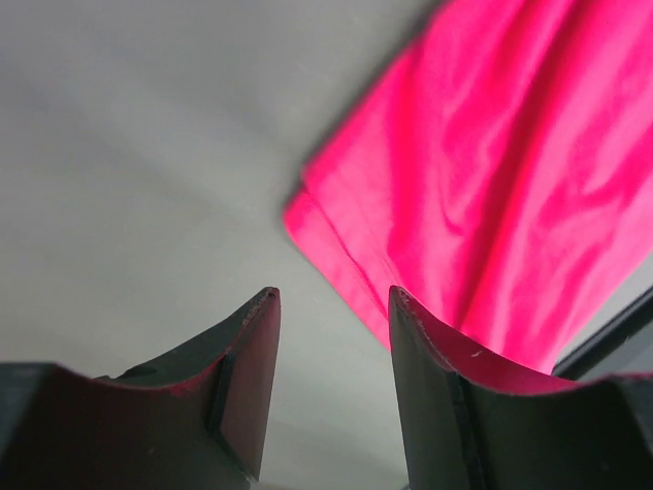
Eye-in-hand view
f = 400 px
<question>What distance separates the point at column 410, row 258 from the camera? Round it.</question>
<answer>0.24 meters.</answer>
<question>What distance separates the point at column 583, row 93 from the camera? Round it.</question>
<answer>0.20 meters.</answer>
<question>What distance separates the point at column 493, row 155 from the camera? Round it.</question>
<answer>0.22 meters.</answer>
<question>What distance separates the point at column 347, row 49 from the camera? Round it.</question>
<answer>0.18 meters.</answer>
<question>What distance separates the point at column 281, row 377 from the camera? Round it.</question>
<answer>0.28 meters.</answer>
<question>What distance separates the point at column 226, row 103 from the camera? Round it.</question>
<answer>0.18 meters.</answer>
